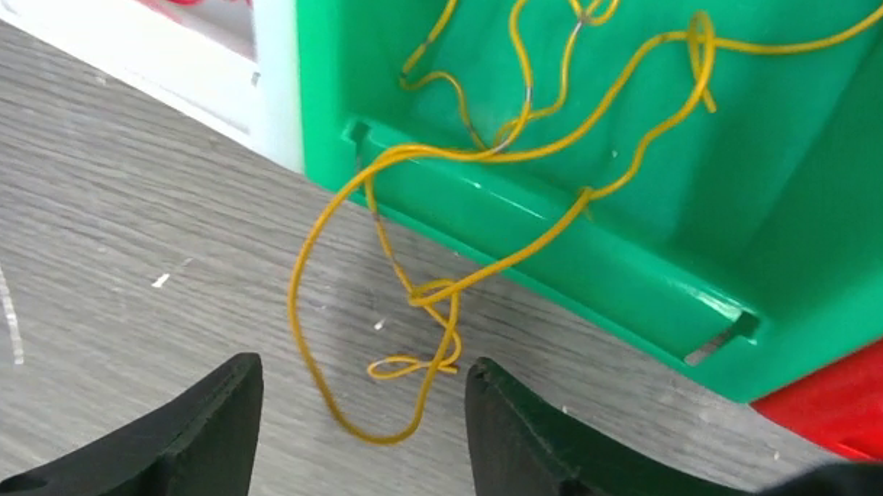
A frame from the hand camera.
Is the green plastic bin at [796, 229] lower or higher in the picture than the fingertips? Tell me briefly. In the picture, the green plastic bin at [796, 229] appears higher than the fingertips.
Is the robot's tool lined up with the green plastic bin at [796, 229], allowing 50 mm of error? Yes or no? no
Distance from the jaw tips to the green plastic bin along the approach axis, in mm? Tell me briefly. Approx. 16 mm.
